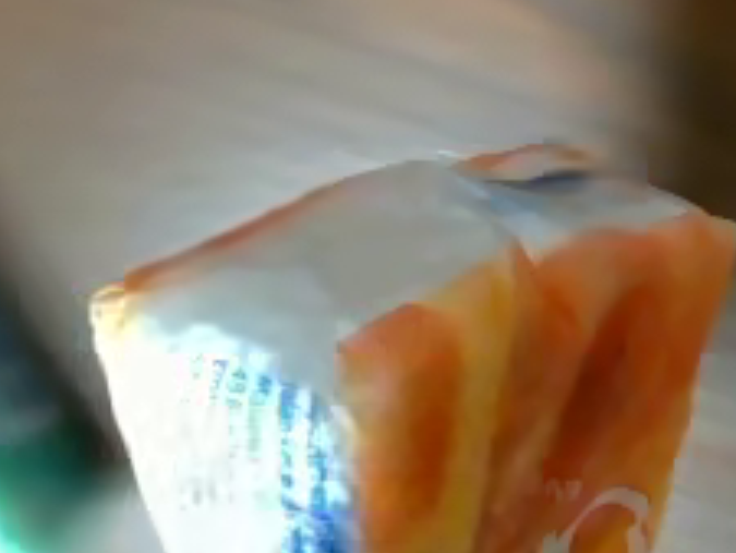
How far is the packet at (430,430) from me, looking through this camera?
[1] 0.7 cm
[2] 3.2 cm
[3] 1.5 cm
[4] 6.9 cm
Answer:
4
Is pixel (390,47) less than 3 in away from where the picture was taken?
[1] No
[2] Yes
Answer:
1
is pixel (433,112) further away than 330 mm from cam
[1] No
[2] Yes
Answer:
1
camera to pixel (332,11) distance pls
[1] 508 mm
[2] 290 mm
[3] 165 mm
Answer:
3
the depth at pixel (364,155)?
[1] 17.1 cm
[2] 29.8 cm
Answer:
1
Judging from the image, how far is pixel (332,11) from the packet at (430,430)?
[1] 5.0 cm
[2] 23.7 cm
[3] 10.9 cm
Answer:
3
